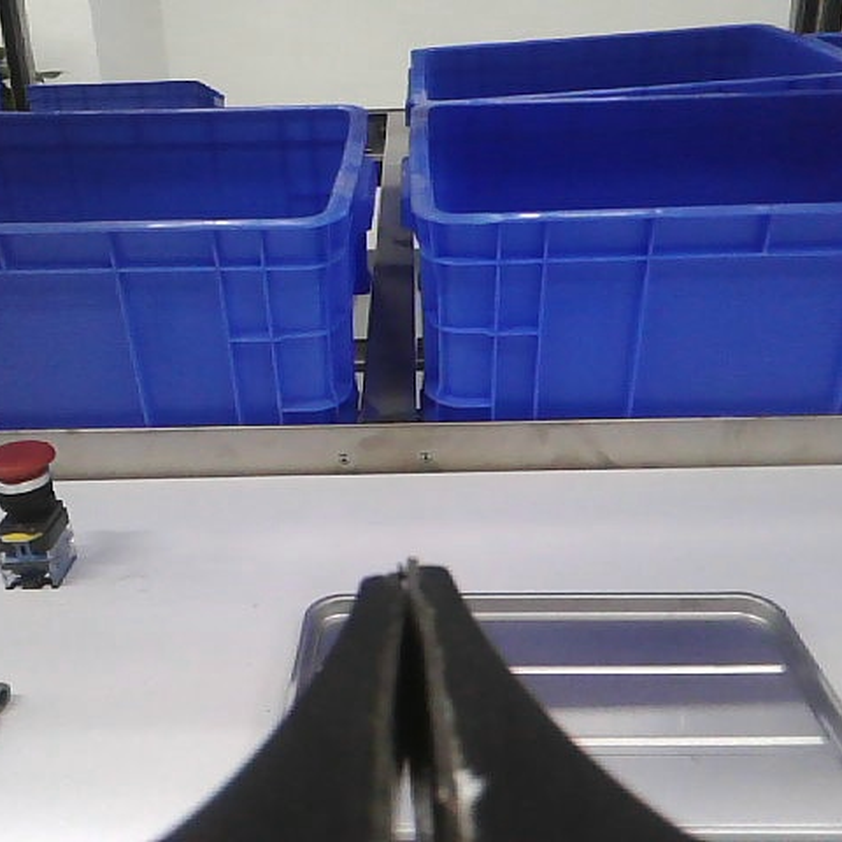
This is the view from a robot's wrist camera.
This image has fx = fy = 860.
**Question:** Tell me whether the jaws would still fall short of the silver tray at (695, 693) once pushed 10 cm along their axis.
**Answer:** Yes

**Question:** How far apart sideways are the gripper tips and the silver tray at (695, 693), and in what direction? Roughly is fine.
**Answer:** Roughly 13 cm to the right for the silver tray at (695, 693).

